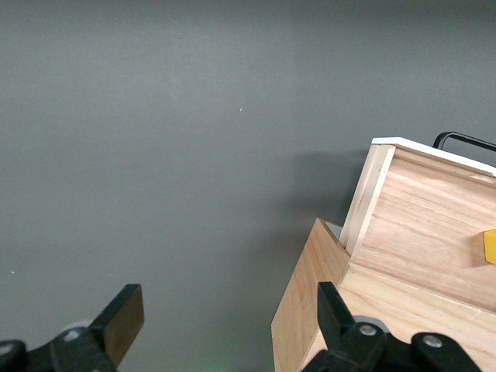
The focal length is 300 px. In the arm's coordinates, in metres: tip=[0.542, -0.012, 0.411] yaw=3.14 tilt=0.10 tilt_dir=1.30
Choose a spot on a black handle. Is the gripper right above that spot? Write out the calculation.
Black handle: pixel (442, 139)
Where the gripper would land: (250, 181)
Offset right in the picture ~ 0.278 m
Offset up in the picture ~ 0.078 m
Picture right, in the arm's axes = (cos(yaw), sin(yaw)) = (cos(3.14), sin(3.14)) = (-1.000, 0.002)
Picture up, in the arm's axes = (-sin(yaw), cos(yaw)) = (-0.002, -1.000)
Move = offset right * picture right + offset up * picture up = 0.278 * (-1.000, 0.002) + 0.078 * (-0.002, -1.000) = (-0.278, -0.077) m
New position = tip + move = (0.542, -0.012) + (-0.278, -0.077) = (0.264, -0.089) m
Distance to move = sqrt((-0.278)**2 + (-0.077)**2) = 0.288 m
Lined up (within 0.02 m)? 0.288 >= 0.02, so no
